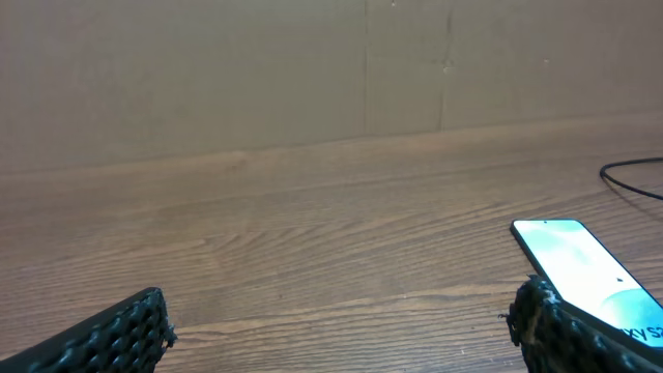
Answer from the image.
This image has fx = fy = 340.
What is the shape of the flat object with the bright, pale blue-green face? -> It is rectangular with rounded corners.
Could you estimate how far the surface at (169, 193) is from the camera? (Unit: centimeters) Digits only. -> 48.5
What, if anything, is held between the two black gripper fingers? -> Nothing is held between the gripper fingers.
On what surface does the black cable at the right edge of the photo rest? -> The black cable rests on the brown wood-grain surface.
